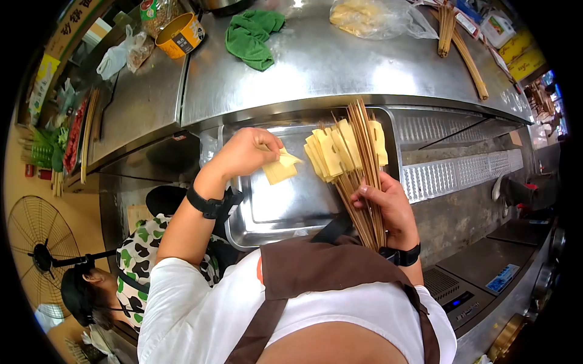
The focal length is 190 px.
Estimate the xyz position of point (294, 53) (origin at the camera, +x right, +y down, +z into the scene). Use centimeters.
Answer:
(1.3, -26.7, 31.2)

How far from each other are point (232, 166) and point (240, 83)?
178mm

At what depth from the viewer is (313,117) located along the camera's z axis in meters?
0.463

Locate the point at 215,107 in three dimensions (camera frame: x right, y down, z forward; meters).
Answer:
(-0.140, -0.149, 0.320)

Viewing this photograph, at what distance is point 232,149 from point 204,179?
6.3 cm

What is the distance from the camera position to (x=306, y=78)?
30.6cm

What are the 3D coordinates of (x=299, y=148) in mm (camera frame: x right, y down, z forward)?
(26, -79, 409)

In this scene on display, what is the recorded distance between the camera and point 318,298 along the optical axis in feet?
0.556

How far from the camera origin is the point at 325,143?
336mm

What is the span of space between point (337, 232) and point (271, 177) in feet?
0.582

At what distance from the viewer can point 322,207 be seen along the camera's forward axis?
418 millimetres

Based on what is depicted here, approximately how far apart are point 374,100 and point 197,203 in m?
0.413

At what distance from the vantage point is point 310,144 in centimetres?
36.5

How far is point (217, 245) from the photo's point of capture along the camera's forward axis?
2.108 ft

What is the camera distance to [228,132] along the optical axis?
0.378m

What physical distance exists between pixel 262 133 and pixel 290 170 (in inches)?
4.79

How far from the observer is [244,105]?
1.039 ft

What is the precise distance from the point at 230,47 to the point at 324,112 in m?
0.294
